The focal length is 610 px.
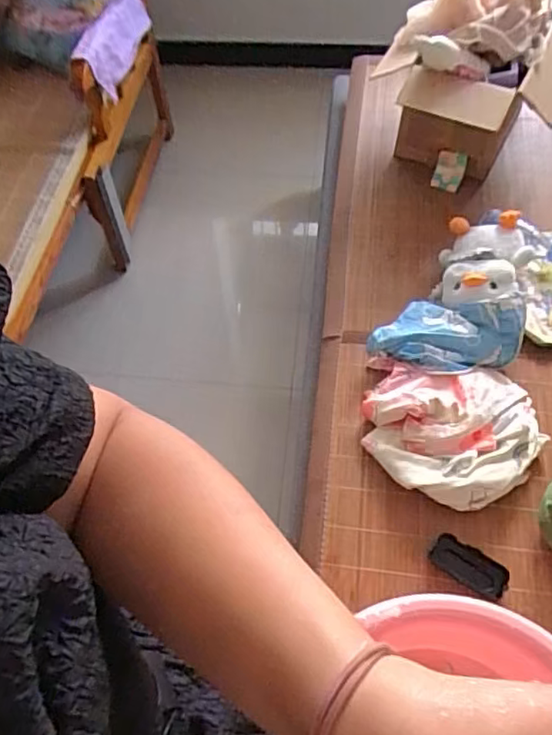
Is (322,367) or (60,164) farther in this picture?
(60,164)

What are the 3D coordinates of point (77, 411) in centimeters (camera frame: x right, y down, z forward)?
(-9.7, 2.2, 29.2)

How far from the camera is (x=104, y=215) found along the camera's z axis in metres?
1.640

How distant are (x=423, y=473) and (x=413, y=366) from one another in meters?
0.201

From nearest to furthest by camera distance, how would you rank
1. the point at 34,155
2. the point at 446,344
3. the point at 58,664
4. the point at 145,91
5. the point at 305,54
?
the point at 58,664
the point at 446,344
the point at 34,155
the point at 145,91
the point at 305,54

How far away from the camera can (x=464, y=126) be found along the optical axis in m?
1.188

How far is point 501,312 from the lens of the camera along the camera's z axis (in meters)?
1.050

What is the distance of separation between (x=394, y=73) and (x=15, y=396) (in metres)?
1.260

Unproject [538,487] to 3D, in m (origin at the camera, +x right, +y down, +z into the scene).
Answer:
(0.419, 0.192, 0.976)

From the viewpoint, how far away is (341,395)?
1078mm

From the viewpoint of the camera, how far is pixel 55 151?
147.3 centimetres

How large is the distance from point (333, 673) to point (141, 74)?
2051 millimetres

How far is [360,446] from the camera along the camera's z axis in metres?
1.005

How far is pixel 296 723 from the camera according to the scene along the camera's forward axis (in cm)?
20.3

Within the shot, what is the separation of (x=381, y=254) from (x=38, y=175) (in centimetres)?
85.9

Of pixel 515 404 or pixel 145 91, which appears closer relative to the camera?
pixel 515 404

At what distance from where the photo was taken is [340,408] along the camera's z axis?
3.506 feet

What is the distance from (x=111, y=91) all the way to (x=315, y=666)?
64.96 inches

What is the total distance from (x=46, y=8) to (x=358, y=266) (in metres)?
1.082

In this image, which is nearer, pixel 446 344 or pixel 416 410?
pixel 416 410

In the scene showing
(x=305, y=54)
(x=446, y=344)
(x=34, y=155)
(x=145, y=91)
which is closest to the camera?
(x=446, y=344)

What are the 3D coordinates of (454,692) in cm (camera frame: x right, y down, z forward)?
(5.5, 10.1, 18.7)

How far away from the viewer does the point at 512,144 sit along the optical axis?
1467mm
